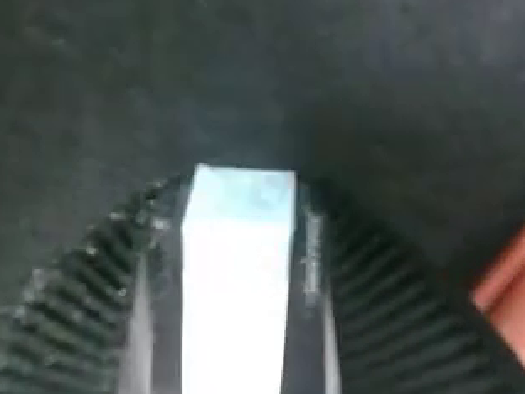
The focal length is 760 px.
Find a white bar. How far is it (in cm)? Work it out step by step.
Position in the image: (241, 209)
Edge pixels: (182, 330), (284, 338)
Span in pixels = √((284 - 182)² + (338 - 330)²) = 102 px
True span ≈ 1.7 cm
Distance from the camera = focal length × true span / span in pixels = 760 × 1.7 / 102 = 12.7 cm
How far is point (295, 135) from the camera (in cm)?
12.4
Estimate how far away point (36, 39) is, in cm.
11.9
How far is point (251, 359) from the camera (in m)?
0.129
